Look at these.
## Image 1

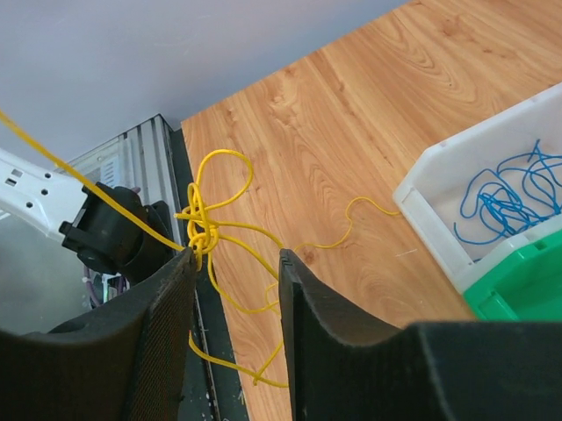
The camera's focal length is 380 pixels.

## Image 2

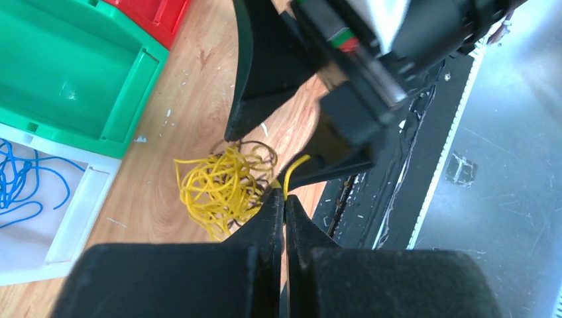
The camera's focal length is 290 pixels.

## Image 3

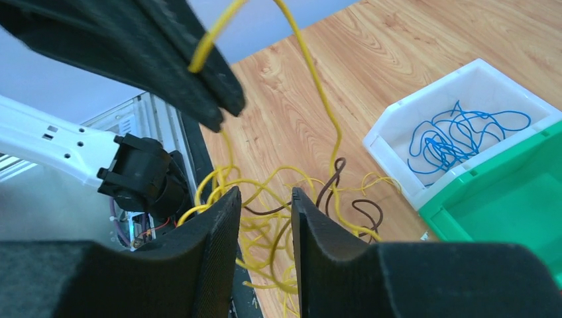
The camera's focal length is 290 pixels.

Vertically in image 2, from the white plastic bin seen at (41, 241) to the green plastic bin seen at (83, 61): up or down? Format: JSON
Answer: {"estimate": "up"}
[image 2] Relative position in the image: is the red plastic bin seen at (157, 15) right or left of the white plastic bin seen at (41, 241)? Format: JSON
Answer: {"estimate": "right"}
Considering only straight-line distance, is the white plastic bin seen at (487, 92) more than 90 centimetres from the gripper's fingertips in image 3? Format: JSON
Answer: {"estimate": false}
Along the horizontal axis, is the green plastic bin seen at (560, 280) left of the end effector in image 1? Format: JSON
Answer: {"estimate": false}
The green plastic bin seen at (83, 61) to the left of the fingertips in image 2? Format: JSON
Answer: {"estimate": true}
